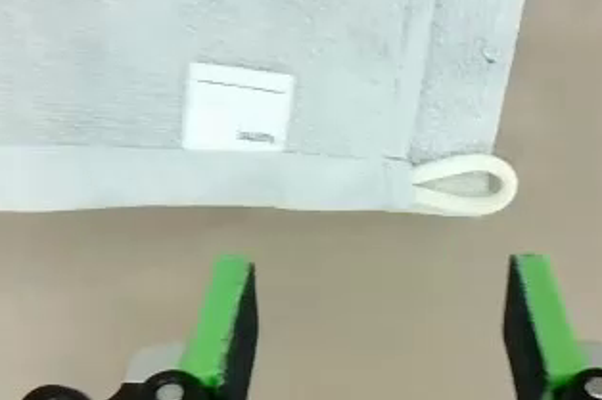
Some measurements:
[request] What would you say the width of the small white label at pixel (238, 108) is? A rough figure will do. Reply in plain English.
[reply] Approximately 32 millimeters.
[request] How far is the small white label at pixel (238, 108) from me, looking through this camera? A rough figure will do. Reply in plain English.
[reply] The camera is 217 millimeters from the small white label at pixel (238, 108).
